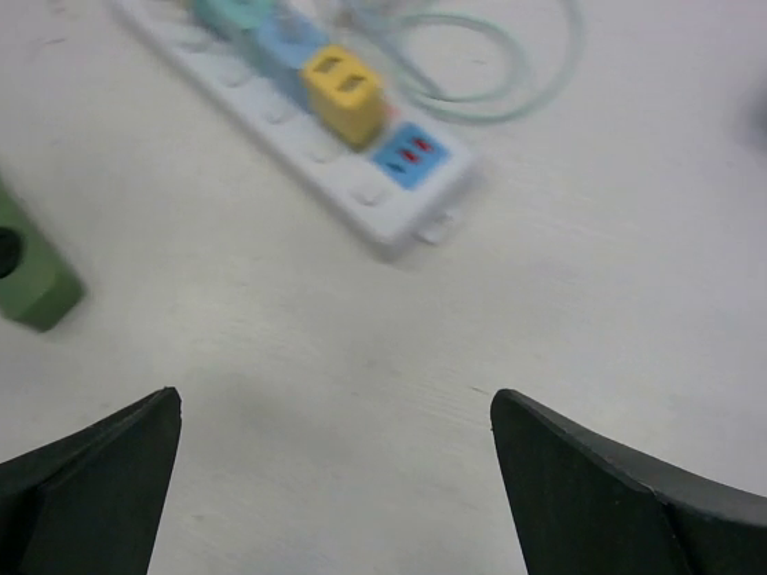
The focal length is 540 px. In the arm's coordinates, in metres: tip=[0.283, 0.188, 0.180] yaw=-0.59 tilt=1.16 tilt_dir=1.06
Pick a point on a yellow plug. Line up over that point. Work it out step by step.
Yellow plug: at (346, 96)
Going straight down, the gripper lands at: (392, 450)
Error right in the picture ~ -0.010 m
Error up in the picture ~ 0.174 m
Picture right, in the arm's axes = (cos(yaw), sin(yaw)) = (cos(-0.59), sin(-0.59)) = (0.831, -0.556)
Picture up, in the arm's axes = (-sin(yaw), cos(yaw)) = (0.556, 0.831)
Move = error right * picture right + error up * picture up = -0.010 * (0.831, -0.556) + 0.174 * (0.556, 0.831) = (0.088, 0.150) m
Target = tip + move = (0.283, 0.188) + (0.088, 0.150) = (0.371, 0.338) m
Distance to move = sqrt(0.088**2 + 0.150**2) = 0.174 m
Lined up before the move (within 0.02 m)? 0.174 >= 0.02, so no
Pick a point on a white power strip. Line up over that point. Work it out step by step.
White power strip: at (389, 213)
Going straight down, the gripper lands at: (392, 450)
Error right in the picture ~ 0.006 m
Error up in the picture ~ 0.130 m
Picture right, in the arm's axes = (cos(yaw), sin(yaw)) = (cos(-0.59), sin(-0.59)) = (0.831, -0.556)
Picture up, in the arm's axes = (-sin(yaw), cos(yaw)) = (0.556, 0.831)
Move = error right * picture right + error up * picture up = 0.006 * (0.831, -0.556) + 0.130 * (0.556, 0.831) = (0.077, 0.105) m
Target = tip + move = (0.283, 0.188) + (0.077, 0.105) = (0.360, 0.293) m
Distance to move = sqrt(0.077**2 + 0.105**2) = 0.130 m
Lined up before the move (within 0.02 m)? 0.130 >= 0.02, so no
